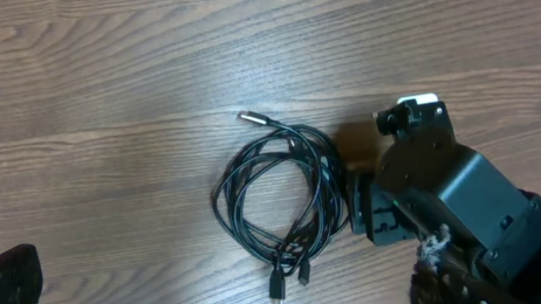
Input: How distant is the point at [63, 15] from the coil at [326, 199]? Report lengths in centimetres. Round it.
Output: Around 36 centimetres.
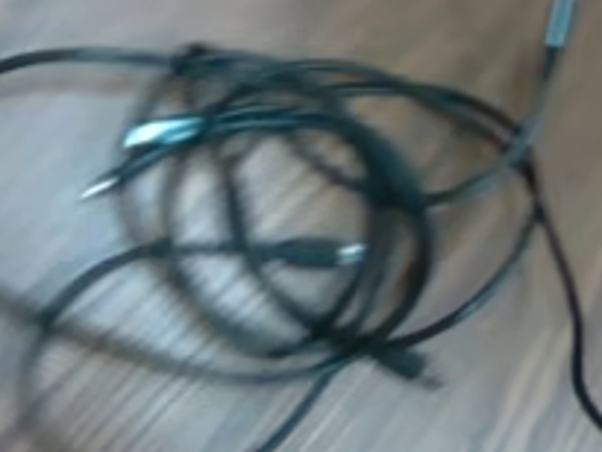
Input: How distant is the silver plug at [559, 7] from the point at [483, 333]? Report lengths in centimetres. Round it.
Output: Around 16 centimetres.
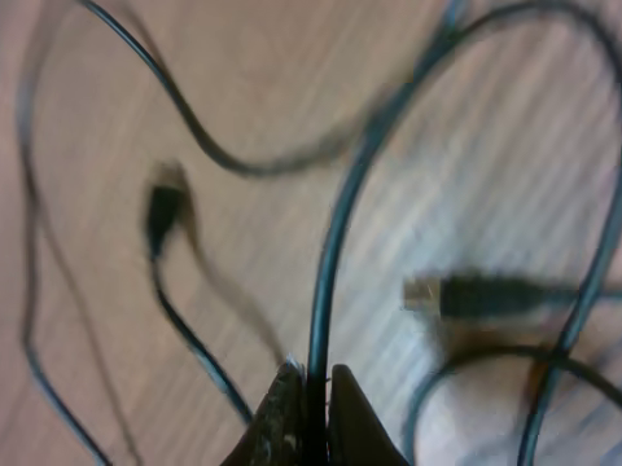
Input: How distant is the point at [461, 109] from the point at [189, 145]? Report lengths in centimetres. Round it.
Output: Around 13 centimetres.
